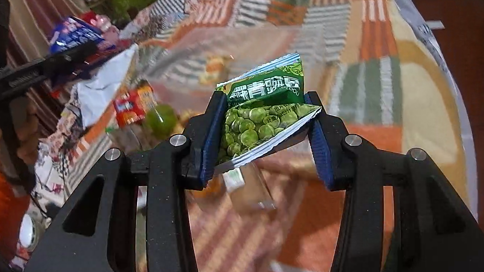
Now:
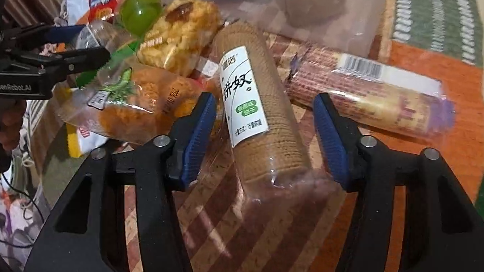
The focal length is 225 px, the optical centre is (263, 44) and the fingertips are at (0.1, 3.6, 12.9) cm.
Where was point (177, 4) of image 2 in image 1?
[186, 115]
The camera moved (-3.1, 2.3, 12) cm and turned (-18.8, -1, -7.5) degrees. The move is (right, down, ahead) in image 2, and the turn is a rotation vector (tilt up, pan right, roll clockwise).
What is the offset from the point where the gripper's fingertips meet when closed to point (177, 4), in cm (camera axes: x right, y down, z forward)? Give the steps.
Match in image 1: (186, 115)
Lens distortion: too large to triangulate
Estimated depth ≈ 19.1 cm
Right of the camera ≈ -7.8 cm
Down from the camera ≈ -3.6 cm
From the fingertips = (right, down, depth) − fingertips = (-7.8, -3.6, 19.1) − (0.1, 3.6, 12.9) = (-7.9, -7.2, 6.2) cm
Between the fingers? no
